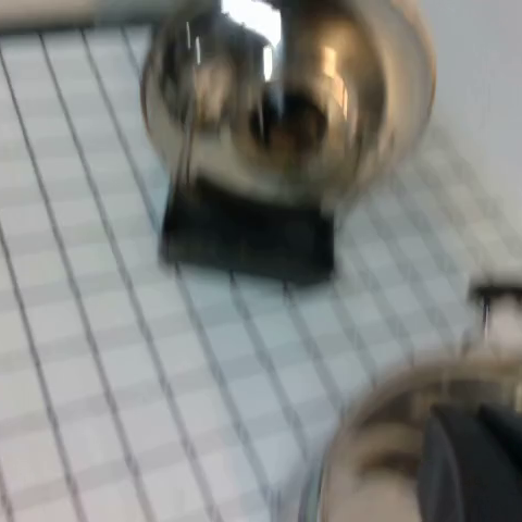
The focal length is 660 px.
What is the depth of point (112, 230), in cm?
54.2
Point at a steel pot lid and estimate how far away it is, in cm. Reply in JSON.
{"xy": [288, 100], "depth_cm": 46.7}
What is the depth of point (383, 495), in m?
0.44
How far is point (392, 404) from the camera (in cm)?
38.4
